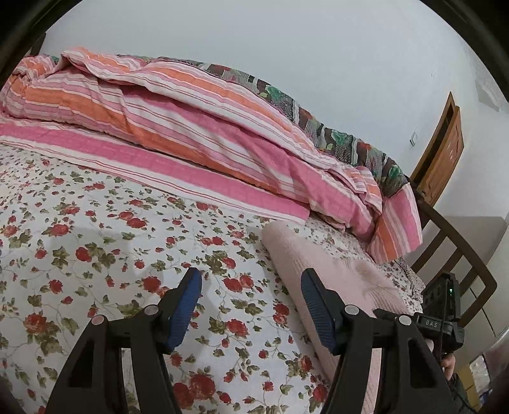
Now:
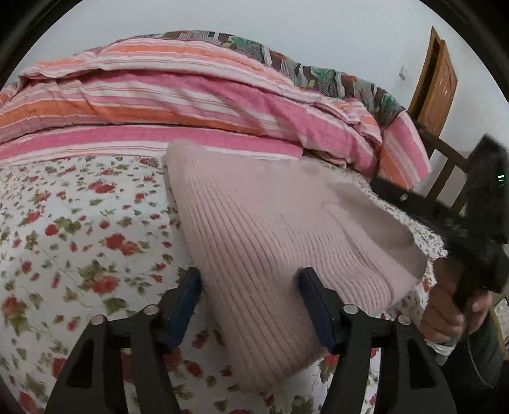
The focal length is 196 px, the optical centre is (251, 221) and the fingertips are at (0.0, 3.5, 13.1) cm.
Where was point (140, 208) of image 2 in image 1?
[172, 254]
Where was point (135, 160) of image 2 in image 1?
[163, 197]
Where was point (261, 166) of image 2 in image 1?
[272, 225]
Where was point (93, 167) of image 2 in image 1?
[122, 192]
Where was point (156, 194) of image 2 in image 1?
[185, 241]
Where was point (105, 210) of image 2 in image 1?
[139, 248]
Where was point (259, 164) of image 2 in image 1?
[271, 223]
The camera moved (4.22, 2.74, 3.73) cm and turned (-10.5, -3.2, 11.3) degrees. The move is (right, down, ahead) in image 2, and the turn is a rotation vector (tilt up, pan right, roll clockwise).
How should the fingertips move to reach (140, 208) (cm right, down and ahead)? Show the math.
Same point in image 1: (172, 254)
Lens distortion: too large to triangulate
Estimated depth ≈ 17.9 cm
Right of the camera ≈ -11.4 cm
Down from the camera ≈ -1.3 cm
Offset = (right, down, depth) − fingertips = (-11.4, -1.3, 17.9) − (0.0, 3.5, 13.1) = (-11.4, -4.8, 4.8) cm
Between the fingers? no
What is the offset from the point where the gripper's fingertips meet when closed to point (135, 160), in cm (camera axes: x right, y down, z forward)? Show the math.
Same point in image 1: (163, 197)
Lens distortion: too large to triangulate
Estimated depth ≈ 25.5 cm
Right of the camera ≈ -18.0 cm
Down from the camera ≈ -9.5 cm
Offset = (right, down, depth) − fingertips = (-18.0, -9.5, 25.5) − (0.0, 3.5, 13.1) = (-18.0, -13.0, 12.4) cm
Between the fingers? no
